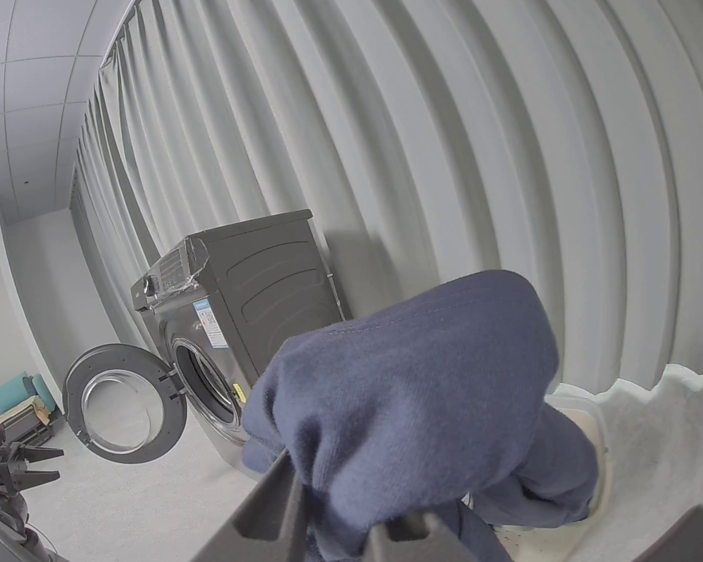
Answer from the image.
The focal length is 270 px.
measured depth of the surface at column 312, row 186: 36.4 inches
farther item, the surface at column 167, row 91 vs the surface at column 477, row 155: The surface at column 167, row 91
distance camera to the surface at column 208, row 337: 20.8 inches
the surface at column 557, row 394 camera depth: 30.1 inches
measured depth of the surface at column 235, row 179: 43.1 inches
distance camera to the surface at column 394, row 167: 32.4 inches
